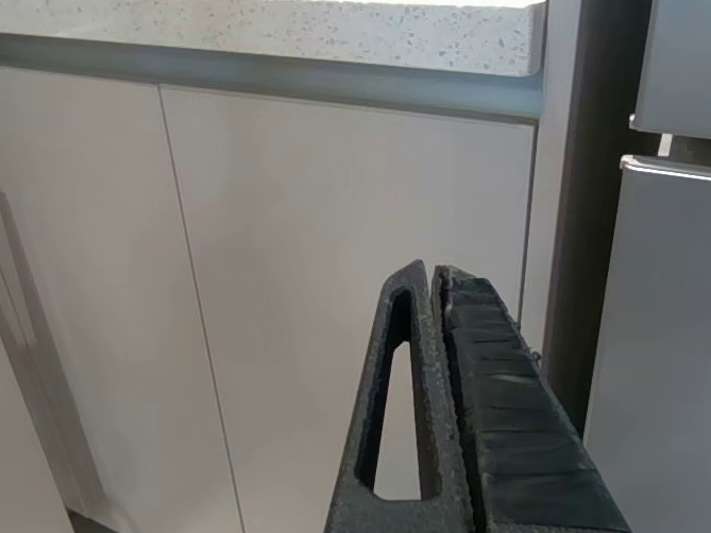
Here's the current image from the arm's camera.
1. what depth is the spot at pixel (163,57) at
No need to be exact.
Around 0.57 metres.
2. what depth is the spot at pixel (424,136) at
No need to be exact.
Around 0.48 metres.
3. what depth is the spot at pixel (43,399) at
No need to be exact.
Around 0.91 metres.
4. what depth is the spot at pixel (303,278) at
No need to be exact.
Around 0.59 metres.
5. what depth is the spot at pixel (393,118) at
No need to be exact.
Around 0.49 metres.
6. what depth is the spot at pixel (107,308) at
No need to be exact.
Around 0.75 metres.
